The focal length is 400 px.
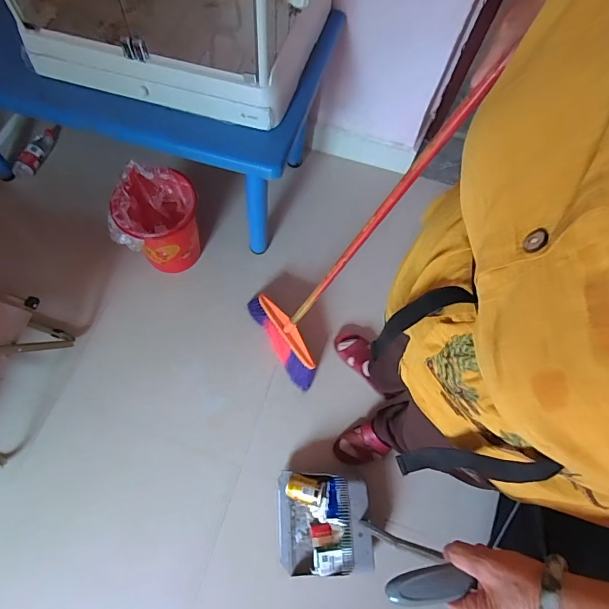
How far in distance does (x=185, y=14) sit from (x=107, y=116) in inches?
15.74

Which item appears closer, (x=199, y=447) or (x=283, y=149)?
(x=283, y=149)

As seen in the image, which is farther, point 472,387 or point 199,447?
point 199,447

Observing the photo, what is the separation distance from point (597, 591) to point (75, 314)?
4.438 feet

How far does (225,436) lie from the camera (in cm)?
118.6

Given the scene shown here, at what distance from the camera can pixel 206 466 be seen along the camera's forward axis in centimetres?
117.2

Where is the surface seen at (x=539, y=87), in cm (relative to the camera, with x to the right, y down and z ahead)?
(13.0, -12.1, 23.8)

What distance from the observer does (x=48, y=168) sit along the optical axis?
55.98 inches

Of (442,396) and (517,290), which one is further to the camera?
(442,396)

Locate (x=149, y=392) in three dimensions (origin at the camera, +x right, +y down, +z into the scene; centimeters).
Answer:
(-48.9, 27.9, 120.2)

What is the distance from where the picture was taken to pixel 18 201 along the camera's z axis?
1392mm

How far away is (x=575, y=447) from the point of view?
220 mm

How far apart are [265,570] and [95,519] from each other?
0.515 metres

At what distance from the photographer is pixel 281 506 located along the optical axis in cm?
105.5

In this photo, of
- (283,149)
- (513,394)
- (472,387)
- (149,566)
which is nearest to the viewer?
(513,394)

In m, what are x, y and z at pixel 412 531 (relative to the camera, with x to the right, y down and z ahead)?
(0.290, 0.620, 1.090)

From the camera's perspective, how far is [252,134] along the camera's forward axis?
957 mm

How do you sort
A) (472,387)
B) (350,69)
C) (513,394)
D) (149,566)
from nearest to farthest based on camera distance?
(513,394) < (472,387) < (149,566) < (350,69)

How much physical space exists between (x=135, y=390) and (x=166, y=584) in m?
0.556

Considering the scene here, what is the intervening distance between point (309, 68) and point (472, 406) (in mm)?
1053

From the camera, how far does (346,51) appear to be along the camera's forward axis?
1268 millimetres

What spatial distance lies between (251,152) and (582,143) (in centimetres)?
81.2

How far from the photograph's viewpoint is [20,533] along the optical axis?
99.3cm
